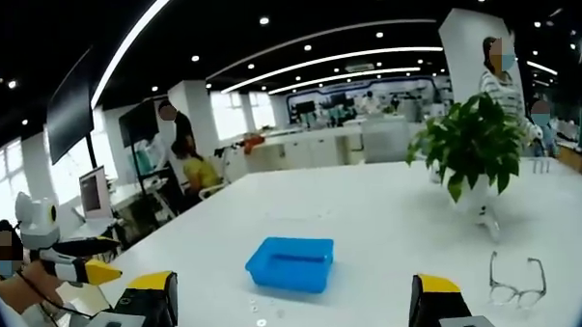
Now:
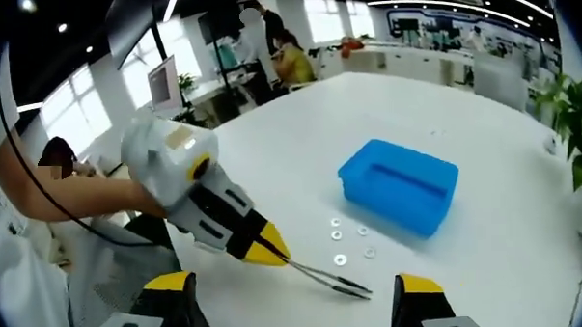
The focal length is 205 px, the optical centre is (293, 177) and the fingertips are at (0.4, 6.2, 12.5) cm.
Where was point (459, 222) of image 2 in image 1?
[345, 276]
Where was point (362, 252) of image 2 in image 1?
[275, 315]
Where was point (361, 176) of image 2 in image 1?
[264, 265]
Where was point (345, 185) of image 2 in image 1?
[252, 274]
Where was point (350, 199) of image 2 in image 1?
[258, 282]
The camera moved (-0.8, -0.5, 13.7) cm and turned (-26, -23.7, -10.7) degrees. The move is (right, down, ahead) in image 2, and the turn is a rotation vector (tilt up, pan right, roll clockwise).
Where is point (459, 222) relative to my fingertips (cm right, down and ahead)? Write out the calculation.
Same point in image 1: (345, 276)
Lens distortion: too large to triangulate
Estimated depth: about 22.6 cm
Right of the camera: about 25.0 cm
Down from the camera: about 6.8 cm
From the fingertips = (right, down, depth) - fingertips = (25.0, 6.8, 22.6) - (0.4, 6.2, 12.5) = (24.6, 0.6, 10.1) cm
Between the fingers? no
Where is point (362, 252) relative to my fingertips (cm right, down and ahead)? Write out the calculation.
Same point in image 1: (275, 315)
Lens distortion: too large to triangulate
Estimated depth: about 24.3 cm
Right of the camera: about 9.0 cm
Down from the camera: about 9.8 cm
From the fingertips = (right, down, depth) - fingertips = (9.0, 9.8, 24.3) - (0.4, 6.2, 12.5) = (8.6, 3.6, 11.8) cm
Between the fingers? no
